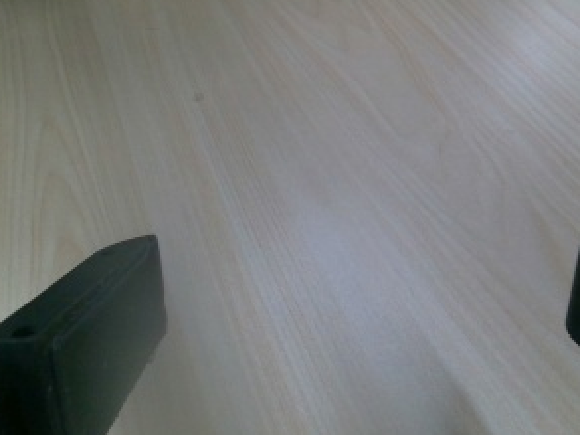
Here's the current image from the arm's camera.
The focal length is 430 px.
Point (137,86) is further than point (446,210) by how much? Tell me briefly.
It's 0.069 m deeper.
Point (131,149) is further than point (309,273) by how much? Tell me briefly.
It's 0.050 m deeper.
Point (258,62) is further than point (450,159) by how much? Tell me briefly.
It's 0.055 m deeper.
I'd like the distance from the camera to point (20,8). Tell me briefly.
Its depth is about 0.308 m.
